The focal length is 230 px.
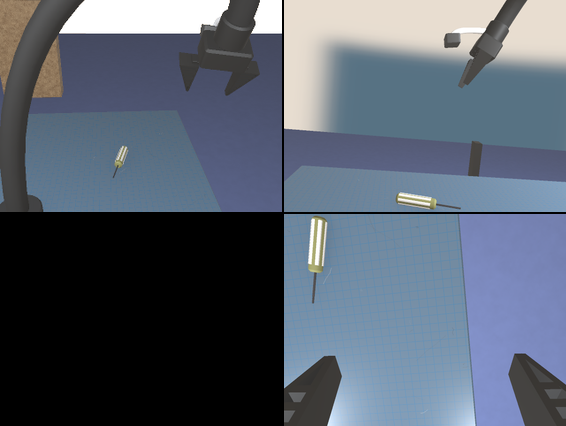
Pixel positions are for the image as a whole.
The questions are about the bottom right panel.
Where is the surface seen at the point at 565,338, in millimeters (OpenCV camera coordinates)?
(648, 82, 1050)

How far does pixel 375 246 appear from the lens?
318mm

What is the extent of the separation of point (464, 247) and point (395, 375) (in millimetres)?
828

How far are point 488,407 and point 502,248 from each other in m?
0.76

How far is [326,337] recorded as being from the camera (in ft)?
1.14

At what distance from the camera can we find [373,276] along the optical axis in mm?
325

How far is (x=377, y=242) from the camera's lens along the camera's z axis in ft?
1.04

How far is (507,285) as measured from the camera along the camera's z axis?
1.04 metres

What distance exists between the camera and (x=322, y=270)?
0.32 m

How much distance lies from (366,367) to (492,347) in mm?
849

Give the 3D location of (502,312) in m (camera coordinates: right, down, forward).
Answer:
(0.359, -0.036, 1.058)

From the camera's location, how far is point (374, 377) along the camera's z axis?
1.146 feet

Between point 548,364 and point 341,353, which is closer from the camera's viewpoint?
point 341,353

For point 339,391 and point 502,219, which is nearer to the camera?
point 339,391

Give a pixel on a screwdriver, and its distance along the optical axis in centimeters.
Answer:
(317,247), 30.7 centimeters

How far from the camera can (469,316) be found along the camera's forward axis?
1.07m

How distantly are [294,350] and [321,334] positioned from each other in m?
0.05
